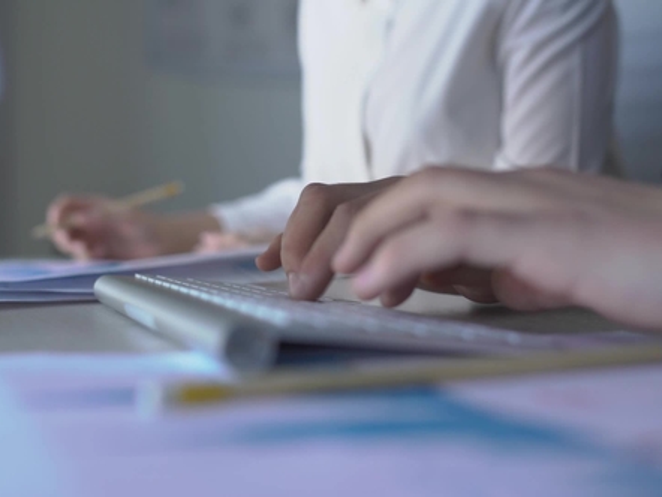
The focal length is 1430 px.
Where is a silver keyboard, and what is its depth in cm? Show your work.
Pixel: (355, 321)
Opposite edges: (137, 276), (568, 345)
Size in pixels = √((568 - 137)² + (345 - 276)²) = 436 px
Physical size ≈ 18.3 cm
Depth = focal length × physical size / size in pixels = 1430 × 18.3 / 436 = 60.0 cm
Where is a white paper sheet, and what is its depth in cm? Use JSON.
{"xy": [50, 268], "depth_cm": 98.7}
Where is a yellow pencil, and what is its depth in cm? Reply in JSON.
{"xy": [400, 376], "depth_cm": 55.2}
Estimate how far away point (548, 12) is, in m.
1.17
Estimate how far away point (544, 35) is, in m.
1.16
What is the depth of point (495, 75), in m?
1.24
